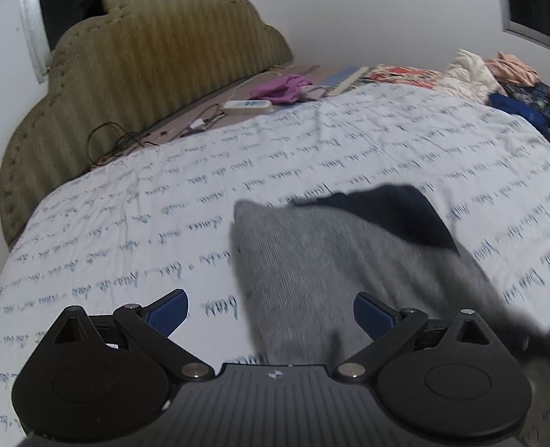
Q: Does the point at column 98, row 89 fall at a range of less than 20 inches from the camera? True or false?
A: False.
Q: Determine whether the point at column 222, row 430 or the point at column 253, row 268 is closer to the camera.
A: Comparing how far the point at column 222, row 430 and the point at column 253, row 268 are from the camera, the nearer is the point at column 222, row 430.
Q: I'm trying to figure out if the point at column 473, row 243 or the point at column 205, row 170 is closer to the camera. Which?
A: Looking at the point at column 473, row 243 and the point at column 205, row 170, what sits nearer the lens is the point at column 473, row 243.
Q: please estimate depth for the point at column 286, row 333
Use inches. Round it.
A: Relative to the camera, the point at column 286, row 333 sits at a depth of 7 inches.
Q: Tell me the distance between the point at column 253, row 268 and the point at column 222, row 430. Use inches. Round it.
A: The distance separating the point at column 253, row 268 and the point at column 222, row 430 is roughly 7 inches.
Q: The point at column 280, row 307 is how far from the camera (inches)? Round it.
A: From the lens, the point at column 280, row 307 is about 8 inches away.
Q: The point at column 98, row 89 is how far from the point at column 205, row 170 (inches)? Round it.
A: The distance of the point at column 205, row 170 from the point at column 98, row 89 is about 27 inches.
